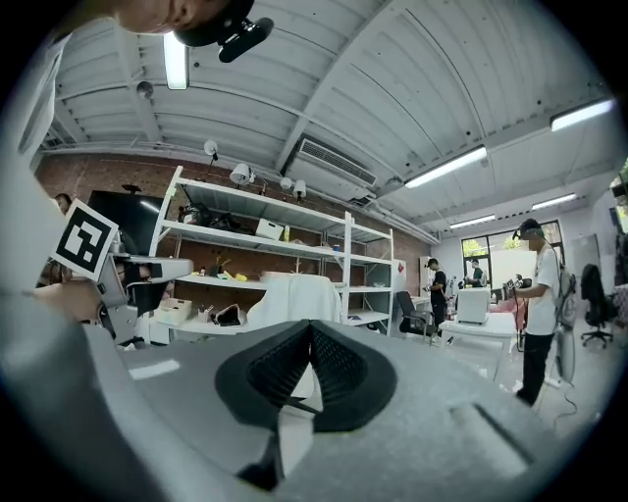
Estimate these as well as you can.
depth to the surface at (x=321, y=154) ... 166 cm
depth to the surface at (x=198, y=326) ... 96 cm
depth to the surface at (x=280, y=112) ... 132 cm
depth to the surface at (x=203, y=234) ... 121 cm
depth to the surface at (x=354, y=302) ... 251 cm
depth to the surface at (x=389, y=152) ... 173 cm
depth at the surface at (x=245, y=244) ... 163 cm
